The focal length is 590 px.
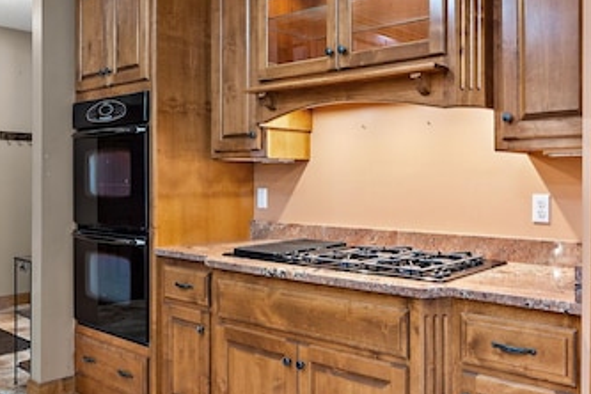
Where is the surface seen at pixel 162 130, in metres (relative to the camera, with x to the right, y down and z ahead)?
(-0.64, -0.33, 2.96)

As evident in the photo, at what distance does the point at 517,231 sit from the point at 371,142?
32.4 inches

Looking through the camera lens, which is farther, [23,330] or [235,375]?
[23,330]

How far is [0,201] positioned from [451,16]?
4.95 metres

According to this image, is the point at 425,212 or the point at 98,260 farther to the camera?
the point at 98,260

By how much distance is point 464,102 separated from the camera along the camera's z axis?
199 cm

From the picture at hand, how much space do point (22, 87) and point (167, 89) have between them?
342 cm

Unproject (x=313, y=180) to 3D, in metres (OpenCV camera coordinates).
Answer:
(0.10, -0.09, 3.03)

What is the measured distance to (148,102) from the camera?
2.94 meters

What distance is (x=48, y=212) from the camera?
335cm

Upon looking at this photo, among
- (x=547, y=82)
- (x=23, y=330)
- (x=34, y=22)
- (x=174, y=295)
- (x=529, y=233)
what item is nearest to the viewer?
(x=547, y=82)

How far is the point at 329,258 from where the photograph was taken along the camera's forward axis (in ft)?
7.53

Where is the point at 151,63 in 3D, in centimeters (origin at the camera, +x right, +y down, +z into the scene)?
(-69, -65, 293)

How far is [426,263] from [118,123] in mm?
1796

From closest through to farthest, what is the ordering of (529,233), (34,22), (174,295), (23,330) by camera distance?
(529,233) → (174,295) → (34,22) → (23,330)

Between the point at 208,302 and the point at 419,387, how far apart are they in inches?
44.7

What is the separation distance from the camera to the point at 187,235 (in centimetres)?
307

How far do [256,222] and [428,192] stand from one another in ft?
3.63

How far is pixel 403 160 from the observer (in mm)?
2648

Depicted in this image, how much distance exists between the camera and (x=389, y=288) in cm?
188

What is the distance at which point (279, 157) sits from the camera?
2925 mm

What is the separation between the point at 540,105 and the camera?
1.87m

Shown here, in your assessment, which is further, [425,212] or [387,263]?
[425,212]
